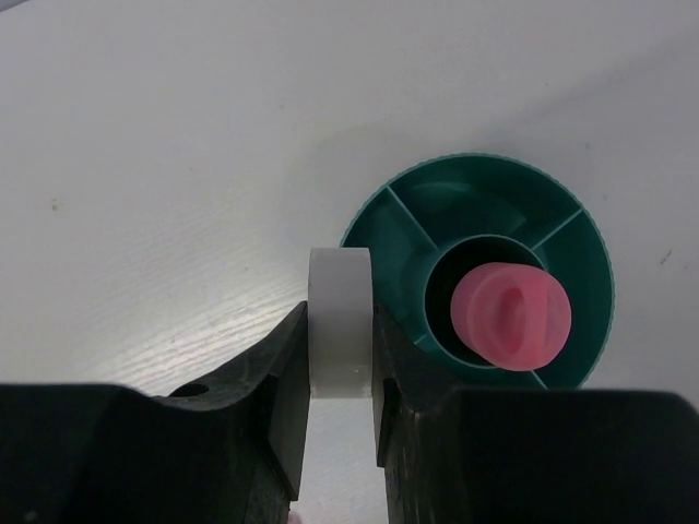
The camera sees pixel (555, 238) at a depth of 270mm.
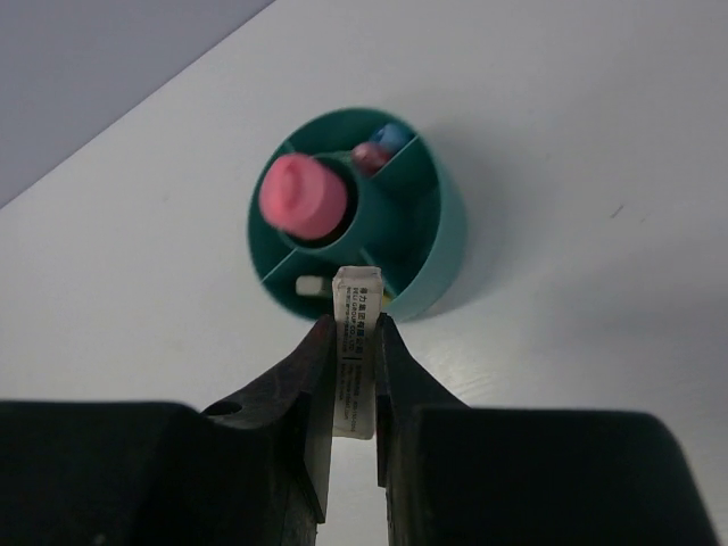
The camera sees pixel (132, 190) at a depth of 534mm.
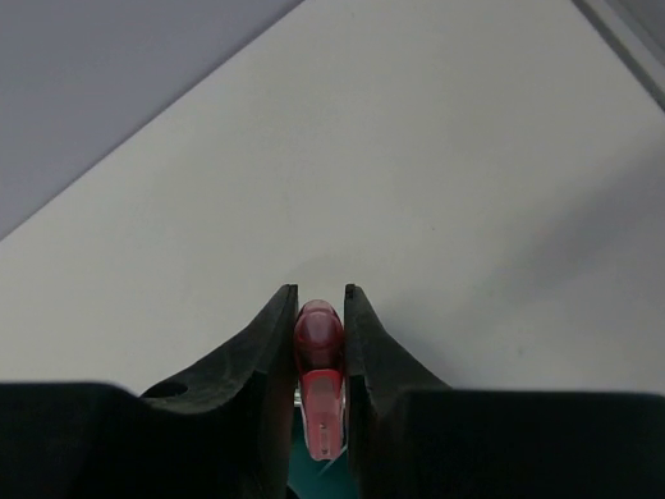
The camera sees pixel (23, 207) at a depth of 470mm.
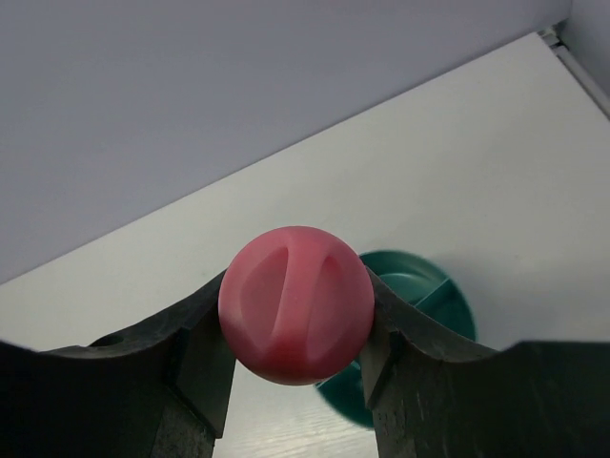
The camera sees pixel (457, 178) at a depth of 436mm.
